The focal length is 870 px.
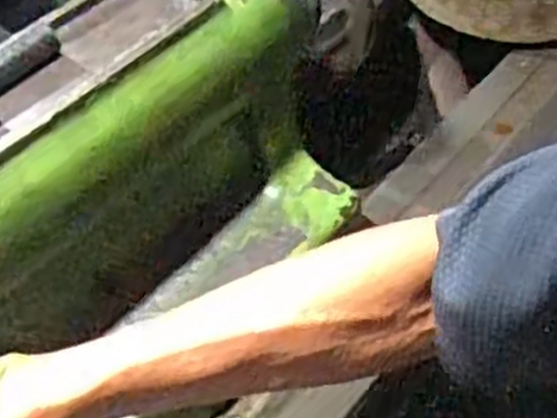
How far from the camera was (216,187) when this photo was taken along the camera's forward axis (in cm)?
73.1

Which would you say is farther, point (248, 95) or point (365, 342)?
point (248, 95)

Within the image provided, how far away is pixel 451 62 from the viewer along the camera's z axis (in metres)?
1.120

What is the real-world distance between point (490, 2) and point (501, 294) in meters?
0.646

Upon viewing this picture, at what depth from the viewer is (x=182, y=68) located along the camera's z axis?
64.0 centimetres

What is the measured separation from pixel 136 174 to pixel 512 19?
513 millimetres

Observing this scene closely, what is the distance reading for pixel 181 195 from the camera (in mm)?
709

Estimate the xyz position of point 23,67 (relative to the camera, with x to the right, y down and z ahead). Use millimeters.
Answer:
(-167, -95, 611)

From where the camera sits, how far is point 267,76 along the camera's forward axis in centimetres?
70.2

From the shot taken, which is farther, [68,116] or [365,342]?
[68,116]

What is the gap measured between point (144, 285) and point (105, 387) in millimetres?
280

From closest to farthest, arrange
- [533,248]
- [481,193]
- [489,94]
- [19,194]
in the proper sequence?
[533,248] → [481,193] → [19,194] → [489,94]

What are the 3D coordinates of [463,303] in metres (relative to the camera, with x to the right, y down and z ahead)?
(0.087, 0.044, 0.403)

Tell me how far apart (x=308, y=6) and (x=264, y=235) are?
0.197 m

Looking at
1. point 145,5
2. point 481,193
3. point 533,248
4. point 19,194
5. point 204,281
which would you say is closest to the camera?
point 533,248

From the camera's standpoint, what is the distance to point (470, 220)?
42.5 centimetres

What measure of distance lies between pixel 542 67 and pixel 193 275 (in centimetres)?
49.5

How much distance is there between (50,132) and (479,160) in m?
0.460

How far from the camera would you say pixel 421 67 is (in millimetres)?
1117

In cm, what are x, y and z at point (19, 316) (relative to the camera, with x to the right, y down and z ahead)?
(-17.4, 7.2, 64.0)

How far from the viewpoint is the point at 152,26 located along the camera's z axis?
0.643 meters

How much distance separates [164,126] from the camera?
0.659m

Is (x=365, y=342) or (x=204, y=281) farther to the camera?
(x=204, y=281)
